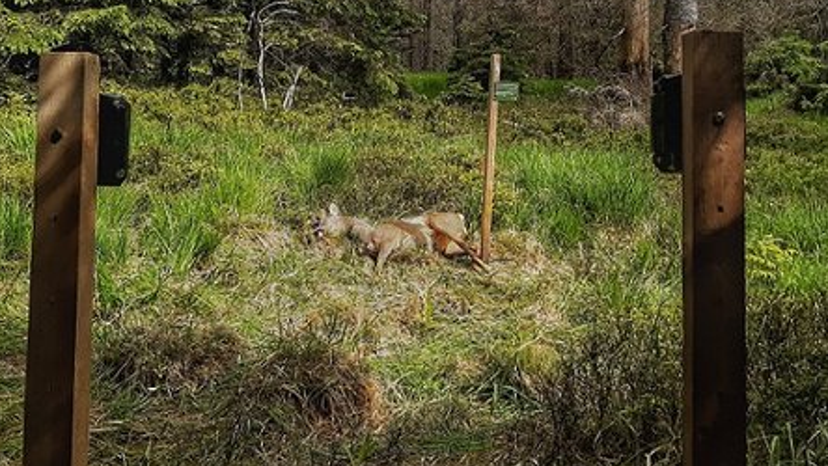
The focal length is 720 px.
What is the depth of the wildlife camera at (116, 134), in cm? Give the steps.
Edge pixels: (115, 94), (113, 186)
Physical size: about 19.1 cm
Apparent size = sqrt((115 - 113)^2 + (186 - 94)^2) = 92 px
Depth = focal length * physical size / apparent size = 720 * 19.1 / 92 = 149.5 cm
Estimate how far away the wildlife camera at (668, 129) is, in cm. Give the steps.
Edge pixels: (666, 75), (666, 173)
Physical size: about 20.9 cm
Apparent size = 173 - 75 = 98 px
Depth = focal length * physical size / apparent size = 720 * 20.9 / 98 = 153.6 cm
